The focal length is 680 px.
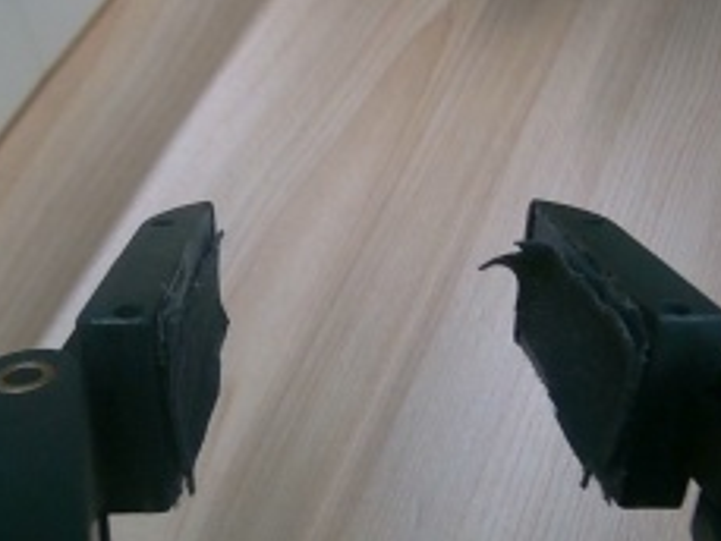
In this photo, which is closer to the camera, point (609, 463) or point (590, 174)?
point (609, 463)

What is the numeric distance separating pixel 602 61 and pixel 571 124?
29 mm

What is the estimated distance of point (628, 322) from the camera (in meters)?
0.08

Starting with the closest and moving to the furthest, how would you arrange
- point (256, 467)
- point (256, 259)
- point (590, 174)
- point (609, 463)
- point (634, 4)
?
point (609, 463)
point (256, 467)
point (256, 259)
point (590, 174)
point (634, 4)

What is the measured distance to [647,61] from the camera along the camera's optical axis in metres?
0.23

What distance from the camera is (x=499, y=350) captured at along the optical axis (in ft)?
0.61

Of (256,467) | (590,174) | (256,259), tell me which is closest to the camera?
(256,467)

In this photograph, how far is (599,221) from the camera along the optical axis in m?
0.10

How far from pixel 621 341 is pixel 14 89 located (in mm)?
169

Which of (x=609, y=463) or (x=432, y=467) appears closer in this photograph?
(x=609, y=463)

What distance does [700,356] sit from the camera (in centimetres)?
7.8

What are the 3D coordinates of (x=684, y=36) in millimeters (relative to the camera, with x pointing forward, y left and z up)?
(240, -111, 81)

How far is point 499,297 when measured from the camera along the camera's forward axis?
192 millimetres

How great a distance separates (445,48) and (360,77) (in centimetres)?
3.1

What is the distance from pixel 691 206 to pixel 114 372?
191 mm

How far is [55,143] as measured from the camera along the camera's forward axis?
191mm

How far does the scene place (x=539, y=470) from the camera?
0.18 metres

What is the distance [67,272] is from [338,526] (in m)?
0.10

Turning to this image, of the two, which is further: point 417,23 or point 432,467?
point 417,23

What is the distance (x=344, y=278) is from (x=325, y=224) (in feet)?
0.06

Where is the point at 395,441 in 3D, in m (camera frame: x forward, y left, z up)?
(0.173, -0.008, -0.043)

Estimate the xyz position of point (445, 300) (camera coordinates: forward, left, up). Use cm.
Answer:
(19.0, -2.3, -0.8)

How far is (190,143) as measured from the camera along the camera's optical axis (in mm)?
197
